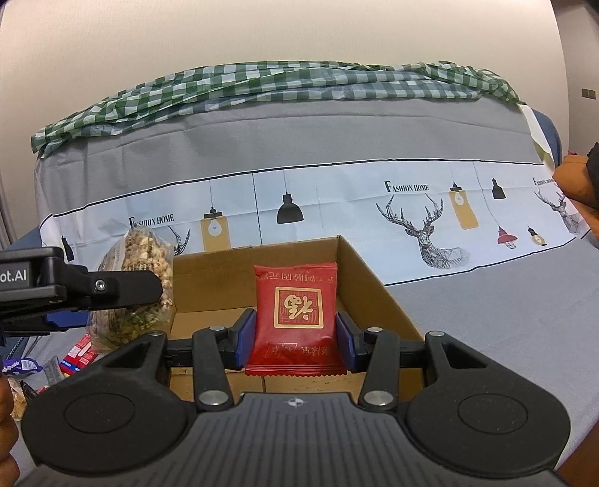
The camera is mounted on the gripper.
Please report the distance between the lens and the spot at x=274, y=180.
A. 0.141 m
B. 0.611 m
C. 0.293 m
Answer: B. 0.611 m
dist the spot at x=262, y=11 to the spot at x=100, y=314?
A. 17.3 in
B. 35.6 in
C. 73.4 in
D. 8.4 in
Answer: B. 35.6 in
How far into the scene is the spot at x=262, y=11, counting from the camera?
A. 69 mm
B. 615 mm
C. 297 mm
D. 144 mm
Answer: B. 615 mm
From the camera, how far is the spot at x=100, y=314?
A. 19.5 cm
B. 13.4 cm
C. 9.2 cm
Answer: B. 13.4 cm
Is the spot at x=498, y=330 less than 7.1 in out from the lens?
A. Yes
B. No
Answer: B. No
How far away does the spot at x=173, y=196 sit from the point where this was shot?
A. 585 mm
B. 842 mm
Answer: A. 585 mm
